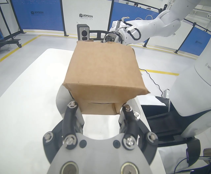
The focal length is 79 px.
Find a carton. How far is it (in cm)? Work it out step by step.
Pixel: (102, 69)
Edge pixels: (65, 77), (142, 79)
Size in pixels = √((142 − 65)² + (79 − 77)²) = 77 px
Physical size ≈ 7.4 cm
Depth = focal length × physical size ÷ size in pixels = 79 × 7.4 ÷ 77 = 7.6 cm
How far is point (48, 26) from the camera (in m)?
2.433
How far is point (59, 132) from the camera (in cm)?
7.6
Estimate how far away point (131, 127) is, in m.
0.072
